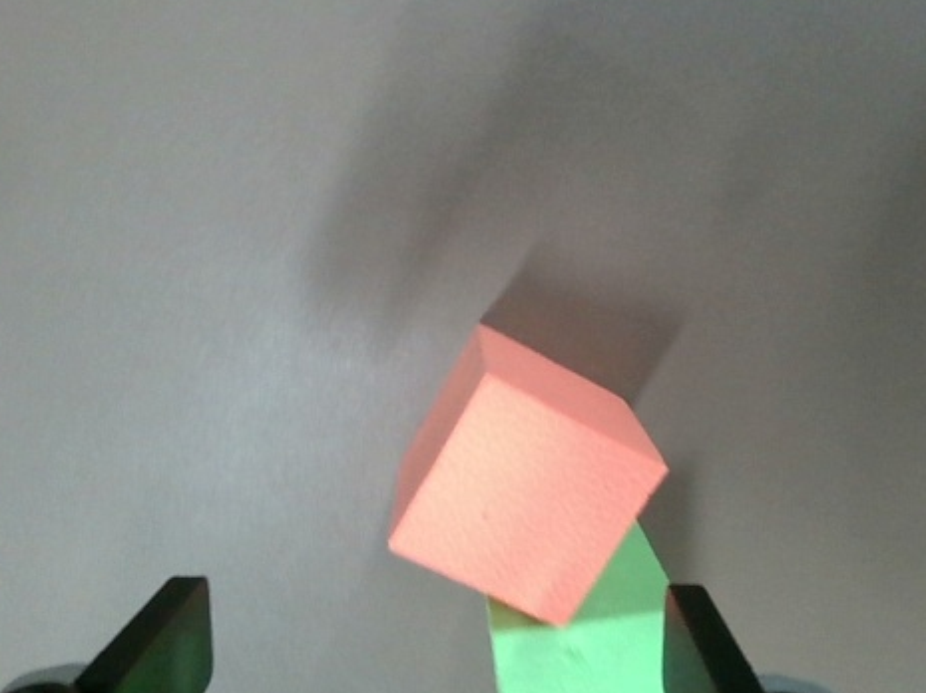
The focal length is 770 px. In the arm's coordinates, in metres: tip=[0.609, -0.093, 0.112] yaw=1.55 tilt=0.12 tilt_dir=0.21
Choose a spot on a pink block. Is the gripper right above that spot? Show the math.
Pink block: at (530, 468)
Where the gripper would land: (444, 510)
Gap right in the image ≈ 0.025 m
Gap up in the image ≈ 0.013 m
Image right, in the arm's axes = (cos(yaw), sin(yaw)) = (cos(1.55), sin(1.55)) = (0.021, 1.000)
Image up, in the arm's axes = (-sin(yaw), cos(yaw)) = (-1.000, 0.021)
Move = gap right × image right + gap up × image up = 0.025 × (0.021, 1.000) + 0.013 × (-1.000, 0.021) = (-0.012, 0.025) m
Goal = tip + move = (0.609, -0.093) + (-0.012, 0.025) = (0.597, -0.068) m
Length of the move = √((-0.012)² + 0.025²) = 0.028 m
Lined up (within 0.02 m)? 0.028 ≥ 0.02, so no
